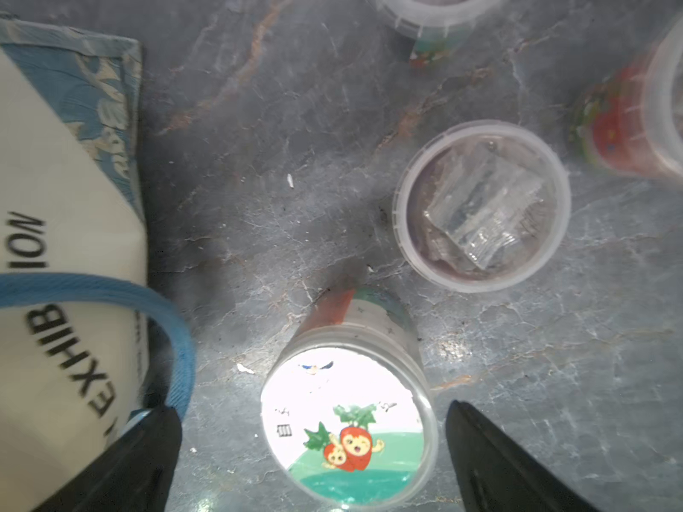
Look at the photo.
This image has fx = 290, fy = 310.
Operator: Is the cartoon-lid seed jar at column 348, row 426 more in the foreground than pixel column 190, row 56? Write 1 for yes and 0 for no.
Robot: 1
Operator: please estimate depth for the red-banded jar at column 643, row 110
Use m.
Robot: around 0.120 m
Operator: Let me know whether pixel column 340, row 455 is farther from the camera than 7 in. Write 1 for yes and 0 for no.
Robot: 0
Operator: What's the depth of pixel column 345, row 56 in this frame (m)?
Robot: around 0.184 m
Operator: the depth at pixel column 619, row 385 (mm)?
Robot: around 199 mm
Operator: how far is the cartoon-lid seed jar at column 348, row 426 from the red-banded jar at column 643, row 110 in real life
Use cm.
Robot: around 16.5 cm
